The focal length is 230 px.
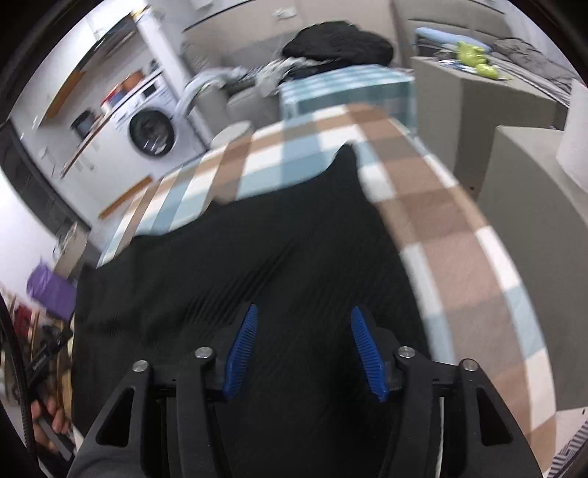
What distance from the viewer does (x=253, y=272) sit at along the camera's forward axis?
0.217 meters

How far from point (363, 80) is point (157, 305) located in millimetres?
1200

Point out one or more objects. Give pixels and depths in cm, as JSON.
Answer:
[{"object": "garment", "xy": [257, 250], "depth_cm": 23.4}]

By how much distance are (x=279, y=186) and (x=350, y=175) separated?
0.349 ft

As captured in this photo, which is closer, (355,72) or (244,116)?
(355,72)

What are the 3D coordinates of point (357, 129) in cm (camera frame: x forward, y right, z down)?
(34.9, 10.0, -21.9)

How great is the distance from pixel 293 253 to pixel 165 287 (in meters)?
0.164

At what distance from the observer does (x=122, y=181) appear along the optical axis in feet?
6.061

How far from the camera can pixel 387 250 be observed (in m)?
0.195

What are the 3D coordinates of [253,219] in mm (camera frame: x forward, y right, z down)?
(268, -59, -40)

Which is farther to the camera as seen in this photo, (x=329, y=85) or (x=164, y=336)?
(x=329, y=85)

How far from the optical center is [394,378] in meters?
0.064

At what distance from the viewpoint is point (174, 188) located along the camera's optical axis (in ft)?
1.462

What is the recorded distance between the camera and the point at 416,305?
0.526ft

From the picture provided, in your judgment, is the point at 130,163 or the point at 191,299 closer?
the point at 191,299

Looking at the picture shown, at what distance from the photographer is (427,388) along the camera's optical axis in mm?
53

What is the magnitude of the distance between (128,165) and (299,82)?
1.933m

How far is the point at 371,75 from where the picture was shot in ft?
2.865
